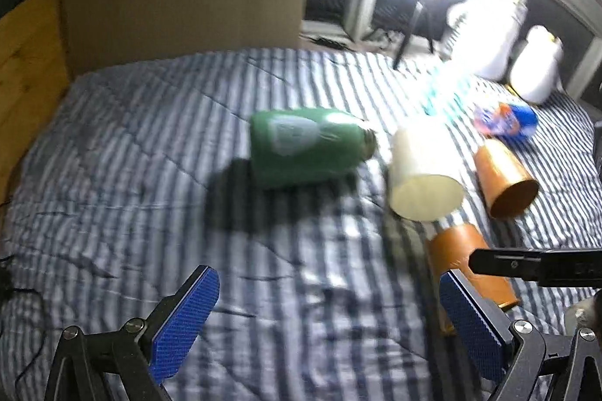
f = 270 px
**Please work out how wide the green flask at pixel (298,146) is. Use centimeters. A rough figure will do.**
7 cm

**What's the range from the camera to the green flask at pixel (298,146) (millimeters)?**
240 mm

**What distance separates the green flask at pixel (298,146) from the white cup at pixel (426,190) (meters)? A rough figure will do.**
0.13 m

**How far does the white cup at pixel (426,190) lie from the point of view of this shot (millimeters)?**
246 mm

